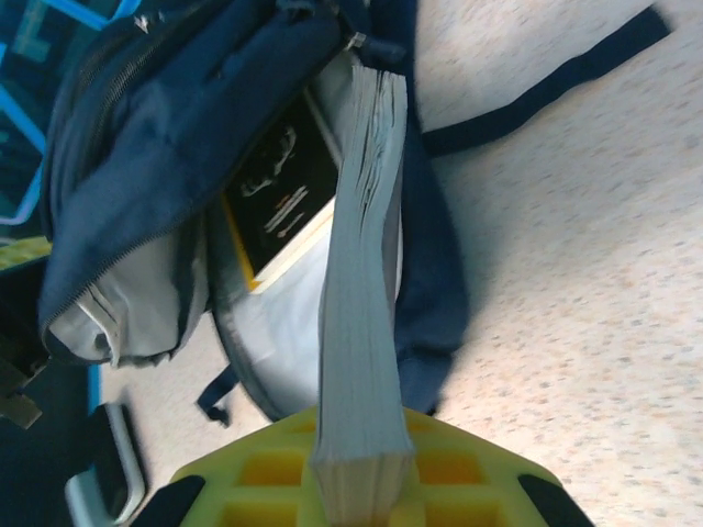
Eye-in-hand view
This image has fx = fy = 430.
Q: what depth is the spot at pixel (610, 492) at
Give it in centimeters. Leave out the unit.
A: 24.5
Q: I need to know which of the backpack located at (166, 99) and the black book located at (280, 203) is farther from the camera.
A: black book
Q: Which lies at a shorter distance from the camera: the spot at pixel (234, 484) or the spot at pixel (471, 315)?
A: spot at pixel (234, 484)
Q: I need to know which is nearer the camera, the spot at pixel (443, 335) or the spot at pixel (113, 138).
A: spot at pixel (113, 138)
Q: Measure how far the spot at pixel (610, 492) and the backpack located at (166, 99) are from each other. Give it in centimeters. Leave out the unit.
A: 32.8
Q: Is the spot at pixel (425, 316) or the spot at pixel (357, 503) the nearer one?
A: spot at pixel (357, 503)
